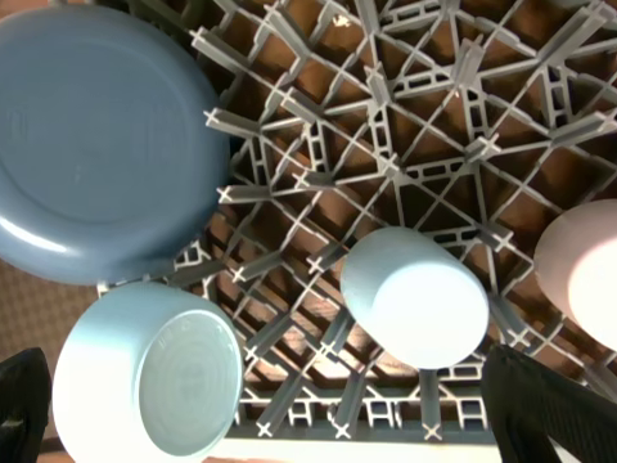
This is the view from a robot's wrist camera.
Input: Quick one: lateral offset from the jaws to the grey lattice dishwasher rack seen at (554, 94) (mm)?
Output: Probably 190 millimeters to the right.
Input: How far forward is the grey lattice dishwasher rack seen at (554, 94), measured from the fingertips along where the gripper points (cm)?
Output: Something like 22.1 centimeters.
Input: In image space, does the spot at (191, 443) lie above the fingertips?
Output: No.
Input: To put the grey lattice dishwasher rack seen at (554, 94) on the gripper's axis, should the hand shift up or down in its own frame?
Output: It's up in the gripper's frame.
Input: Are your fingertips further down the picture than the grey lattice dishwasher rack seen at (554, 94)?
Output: Yes.
